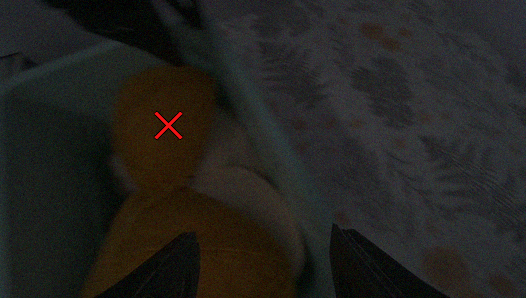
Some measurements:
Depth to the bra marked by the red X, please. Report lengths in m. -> 0.238 metres
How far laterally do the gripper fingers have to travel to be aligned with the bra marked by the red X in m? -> left by 0.092 metres
